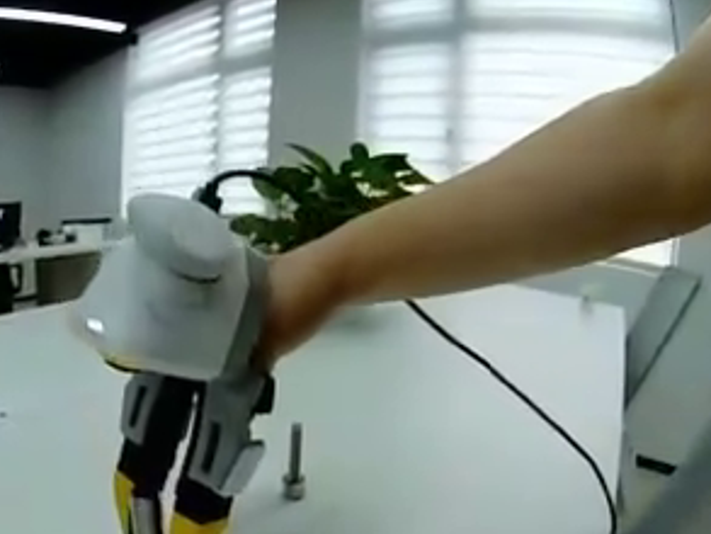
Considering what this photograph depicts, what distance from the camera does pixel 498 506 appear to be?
0.381 m

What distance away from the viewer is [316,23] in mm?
3056

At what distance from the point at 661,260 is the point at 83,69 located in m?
5.245

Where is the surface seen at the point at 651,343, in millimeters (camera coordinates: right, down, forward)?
(658, 126, 994)

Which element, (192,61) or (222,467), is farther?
(192,61)

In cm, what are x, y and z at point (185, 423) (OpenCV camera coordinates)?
(-9.9, 9.0, 27.7)

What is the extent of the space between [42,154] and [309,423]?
5.669m

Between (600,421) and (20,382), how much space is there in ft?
2.547

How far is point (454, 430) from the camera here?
53.3cm

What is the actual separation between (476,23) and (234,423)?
9.361 ft

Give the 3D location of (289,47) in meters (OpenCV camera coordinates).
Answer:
(-0.375, -1.474, 3.167)

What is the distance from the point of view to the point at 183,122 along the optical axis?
386.2 centimetres

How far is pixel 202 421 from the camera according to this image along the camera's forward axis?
24.2 cm

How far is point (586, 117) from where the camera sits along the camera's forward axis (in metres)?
0.257

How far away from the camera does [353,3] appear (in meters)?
2.915

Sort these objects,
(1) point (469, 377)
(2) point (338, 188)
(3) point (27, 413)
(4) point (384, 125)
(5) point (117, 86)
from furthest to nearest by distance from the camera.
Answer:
1. (5) point (117, 86)
2. (4) point (384, 125)
3. (2) point (338, 188)
4. (1) point (469, 377)
5. (3) point (27, 413)

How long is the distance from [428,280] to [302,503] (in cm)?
21.1

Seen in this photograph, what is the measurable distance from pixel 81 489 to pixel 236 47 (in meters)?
3.747

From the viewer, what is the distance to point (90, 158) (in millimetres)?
4531

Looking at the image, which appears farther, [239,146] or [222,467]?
[239,146]

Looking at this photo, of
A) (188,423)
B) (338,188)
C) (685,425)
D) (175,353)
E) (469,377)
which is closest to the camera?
(175,353)

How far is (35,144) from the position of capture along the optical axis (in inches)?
186.54

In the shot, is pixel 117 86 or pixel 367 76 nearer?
pixel 367 76
